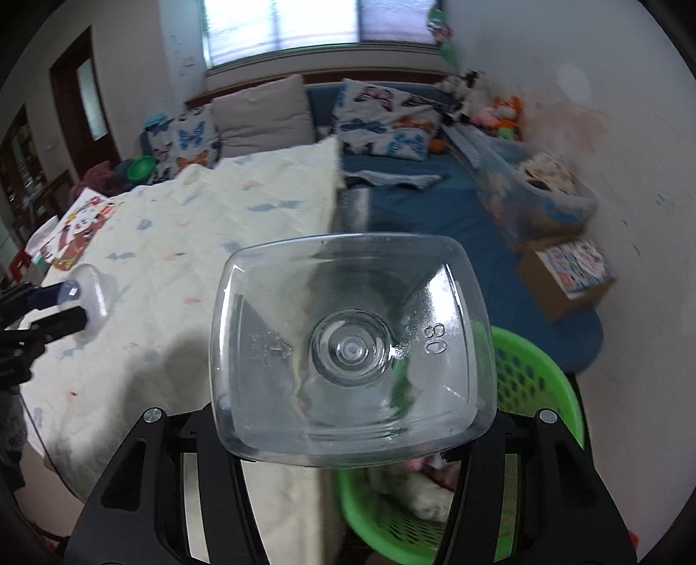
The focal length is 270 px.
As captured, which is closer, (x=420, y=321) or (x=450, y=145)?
(x=420, y=321)

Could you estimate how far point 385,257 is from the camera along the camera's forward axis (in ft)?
0.285

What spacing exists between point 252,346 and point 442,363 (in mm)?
58

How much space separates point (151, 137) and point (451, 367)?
83.98 inches

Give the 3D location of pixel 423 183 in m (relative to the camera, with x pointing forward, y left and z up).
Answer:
(1.014, -0.297, 0.393)

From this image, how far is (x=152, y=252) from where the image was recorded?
0.349 metres

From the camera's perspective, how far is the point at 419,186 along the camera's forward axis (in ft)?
3.278

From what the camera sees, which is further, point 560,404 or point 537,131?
point 537,131

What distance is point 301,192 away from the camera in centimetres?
41.8

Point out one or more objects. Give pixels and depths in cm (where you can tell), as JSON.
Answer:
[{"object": "basket", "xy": [530, 391], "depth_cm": 25.9}, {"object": "clear plastic bottle", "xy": [348, 347]}]

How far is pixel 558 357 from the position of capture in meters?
0.513

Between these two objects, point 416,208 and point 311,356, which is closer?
point 311,356

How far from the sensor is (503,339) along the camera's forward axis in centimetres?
26.6

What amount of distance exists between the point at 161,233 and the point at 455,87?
1.583 m

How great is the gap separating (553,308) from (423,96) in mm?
1349

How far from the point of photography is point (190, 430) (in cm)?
6.6

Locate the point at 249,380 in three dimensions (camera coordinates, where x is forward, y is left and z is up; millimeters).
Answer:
(73, 30, -30)

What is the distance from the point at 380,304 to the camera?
0.087 metres
